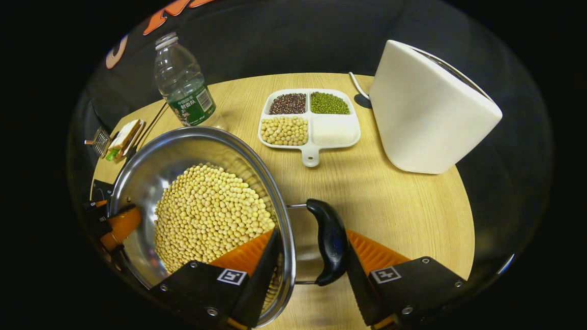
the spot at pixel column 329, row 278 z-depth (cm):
9.9
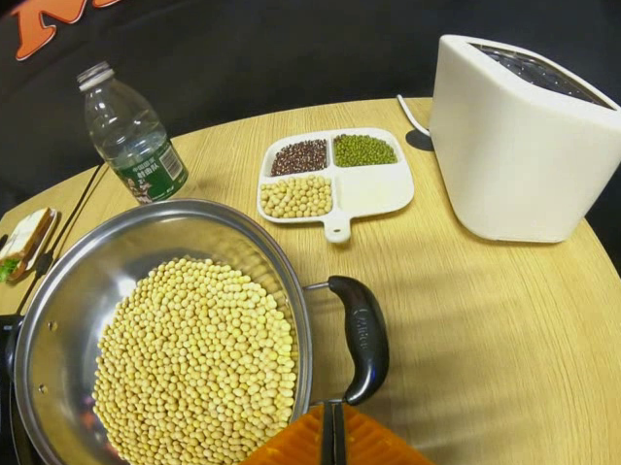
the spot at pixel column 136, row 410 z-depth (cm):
17.6
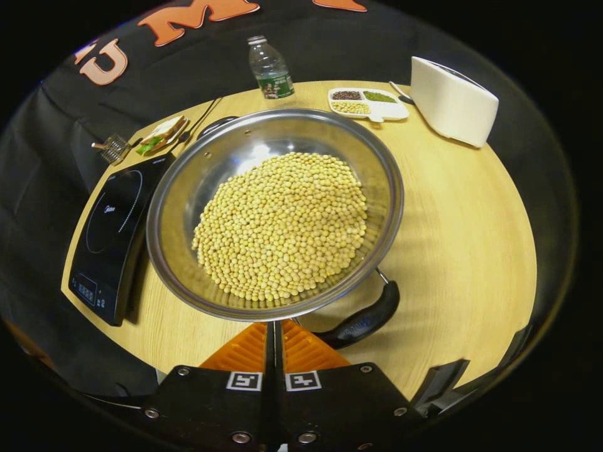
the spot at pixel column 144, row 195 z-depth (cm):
23.8
